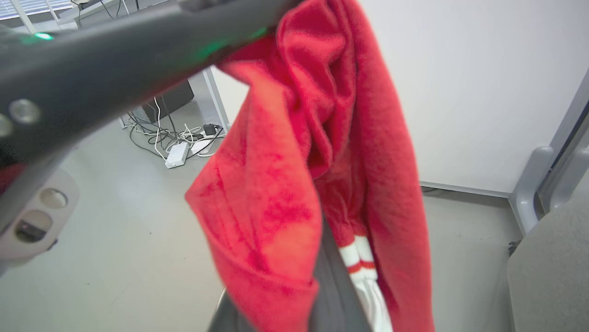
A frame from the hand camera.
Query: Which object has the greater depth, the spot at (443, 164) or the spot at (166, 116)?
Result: The spot at (166, 116).
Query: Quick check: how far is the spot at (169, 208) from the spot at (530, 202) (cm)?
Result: 121.1 cm.
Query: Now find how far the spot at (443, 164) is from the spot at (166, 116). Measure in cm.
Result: 183.7 cm.
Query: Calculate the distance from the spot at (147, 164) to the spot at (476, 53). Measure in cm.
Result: 145.6 cm.
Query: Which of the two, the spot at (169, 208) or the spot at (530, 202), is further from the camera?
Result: The spot at (169, 208).
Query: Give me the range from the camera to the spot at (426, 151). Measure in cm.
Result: 64.1 cm.
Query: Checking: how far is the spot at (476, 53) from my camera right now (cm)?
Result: 46.1 cm.
